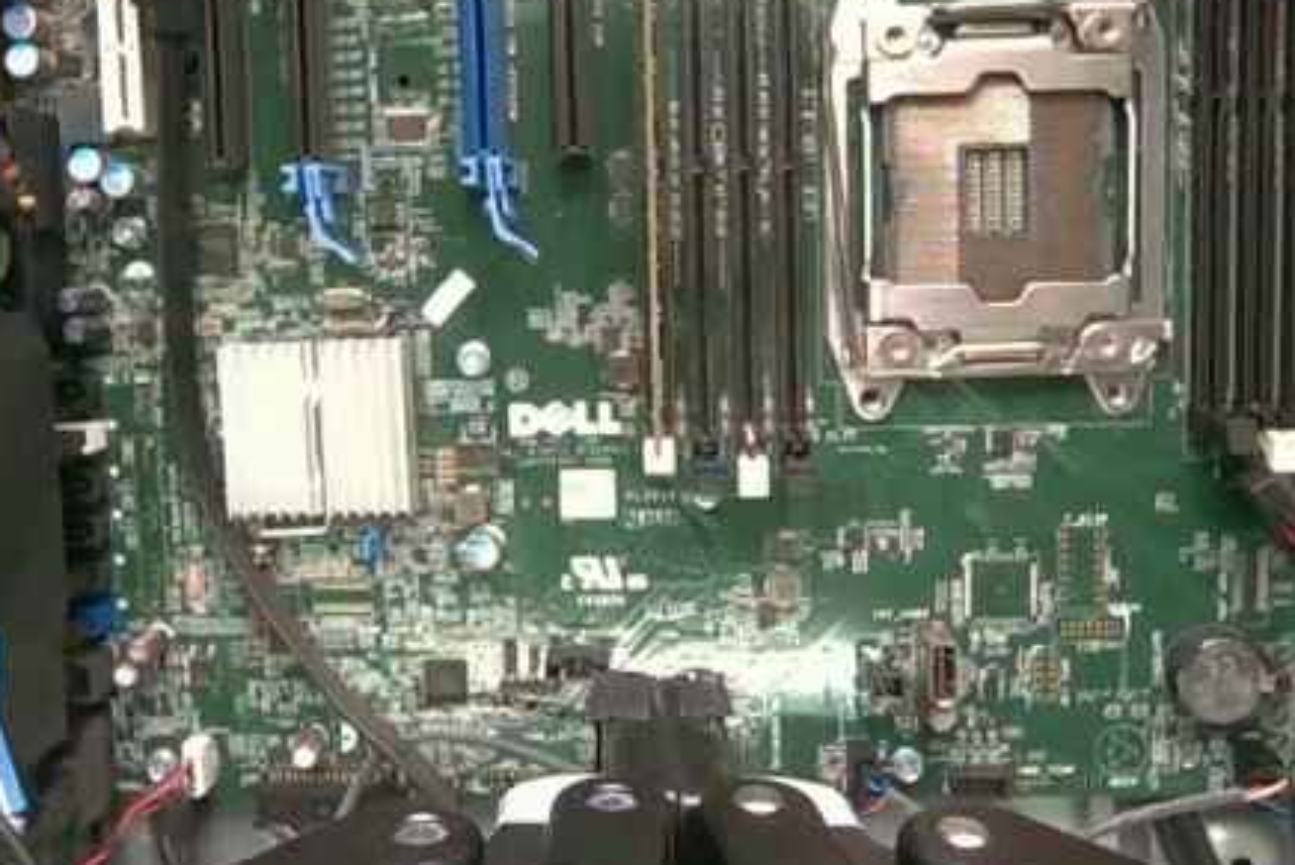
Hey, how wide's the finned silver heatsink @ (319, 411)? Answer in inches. ~1.8 in
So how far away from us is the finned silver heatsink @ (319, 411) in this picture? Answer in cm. ~27.5 cm
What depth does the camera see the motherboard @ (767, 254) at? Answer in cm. ~27.2 cm
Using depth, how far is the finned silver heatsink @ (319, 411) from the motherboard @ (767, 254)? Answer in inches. ~4.4 in
